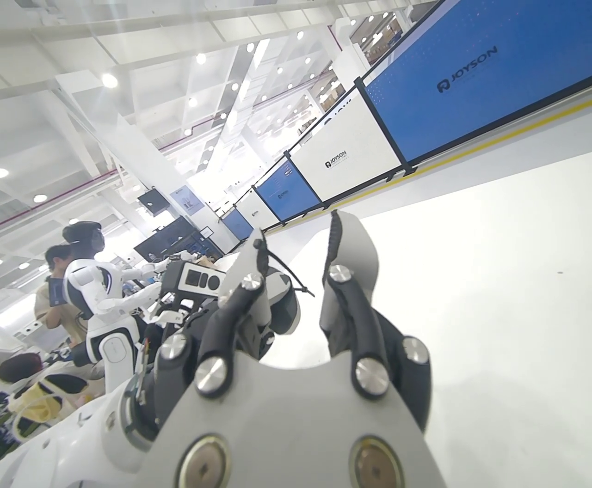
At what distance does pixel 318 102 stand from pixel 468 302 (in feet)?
29.094

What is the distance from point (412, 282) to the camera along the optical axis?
0.301 meters

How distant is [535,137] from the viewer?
1.357 m

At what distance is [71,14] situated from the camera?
3.618m

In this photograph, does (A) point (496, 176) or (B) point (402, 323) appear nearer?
(B) point (402, 323)

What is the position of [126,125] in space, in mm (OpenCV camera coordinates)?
(-3737, -2362, 4405)

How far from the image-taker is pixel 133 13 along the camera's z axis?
4.145 metres

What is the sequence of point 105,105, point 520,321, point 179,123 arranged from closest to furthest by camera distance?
point 520,321 → point 105,105 → point 179,123

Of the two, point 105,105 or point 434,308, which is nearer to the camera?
point 434,308

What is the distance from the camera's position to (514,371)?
166mm

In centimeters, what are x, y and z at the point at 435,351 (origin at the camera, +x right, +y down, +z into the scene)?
(14.0, 12.0, 21.4)

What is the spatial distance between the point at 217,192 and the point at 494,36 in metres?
6.687

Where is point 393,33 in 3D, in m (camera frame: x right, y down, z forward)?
(3.111, -6.715, 6.893)

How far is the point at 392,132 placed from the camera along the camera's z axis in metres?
2.121

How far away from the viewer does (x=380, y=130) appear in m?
2.163

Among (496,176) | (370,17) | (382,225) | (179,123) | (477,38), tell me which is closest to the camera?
(382,225)

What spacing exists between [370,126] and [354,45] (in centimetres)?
768.3

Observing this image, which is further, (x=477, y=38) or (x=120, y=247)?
(x=120, y=247)

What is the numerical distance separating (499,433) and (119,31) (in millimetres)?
6996

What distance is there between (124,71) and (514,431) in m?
6.876

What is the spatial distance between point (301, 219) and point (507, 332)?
10.912ft

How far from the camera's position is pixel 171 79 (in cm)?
527.9

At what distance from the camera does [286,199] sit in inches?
139.08
